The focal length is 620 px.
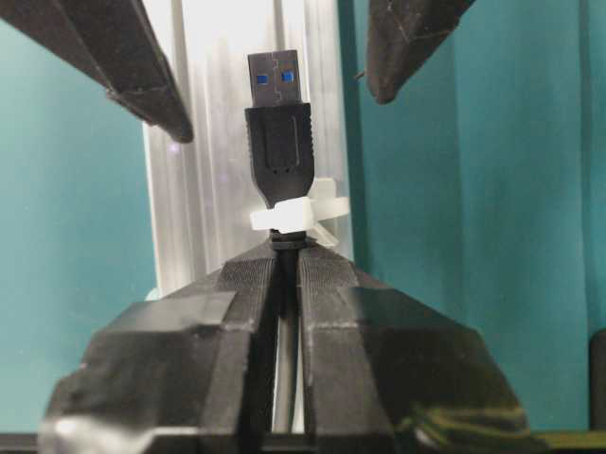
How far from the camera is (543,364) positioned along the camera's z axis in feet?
0.709

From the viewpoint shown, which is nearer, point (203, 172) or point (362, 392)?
point (362, 392)

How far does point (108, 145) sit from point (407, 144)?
3.86 inches

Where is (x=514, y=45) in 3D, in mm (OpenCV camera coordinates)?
(71, -63, 202)

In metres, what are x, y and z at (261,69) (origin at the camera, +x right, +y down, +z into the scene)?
(-0.009, -0.038, 0.141)

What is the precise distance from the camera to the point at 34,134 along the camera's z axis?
0.198 meters

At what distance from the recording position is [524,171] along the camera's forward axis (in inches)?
8.19

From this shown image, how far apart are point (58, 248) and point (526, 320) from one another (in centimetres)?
16.1

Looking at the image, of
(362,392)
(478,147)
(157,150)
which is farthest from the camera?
(478,147)

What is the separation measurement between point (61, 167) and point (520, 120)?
152 mm

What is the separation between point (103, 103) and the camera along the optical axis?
198 mm

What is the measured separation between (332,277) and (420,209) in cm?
10.2

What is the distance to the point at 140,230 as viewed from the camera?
203 millimetres

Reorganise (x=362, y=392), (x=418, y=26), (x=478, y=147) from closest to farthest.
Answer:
(x=362, y=392) → (x=418, y=26) → (x=478, y=147)

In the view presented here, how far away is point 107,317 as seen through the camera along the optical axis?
20.5 centimetres

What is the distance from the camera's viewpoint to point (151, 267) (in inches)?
8.03

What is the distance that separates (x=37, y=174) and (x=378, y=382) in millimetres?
165

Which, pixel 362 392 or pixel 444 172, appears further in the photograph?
pixel 444 172

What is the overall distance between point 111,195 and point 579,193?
157 mm

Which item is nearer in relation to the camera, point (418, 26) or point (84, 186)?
point (418, 26)

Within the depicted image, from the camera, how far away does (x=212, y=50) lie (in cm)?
18.8

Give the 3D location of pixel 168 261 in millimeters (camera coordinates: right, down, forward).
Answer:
(-39, 8, 185)

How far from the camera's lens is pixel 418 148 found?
0.674ft
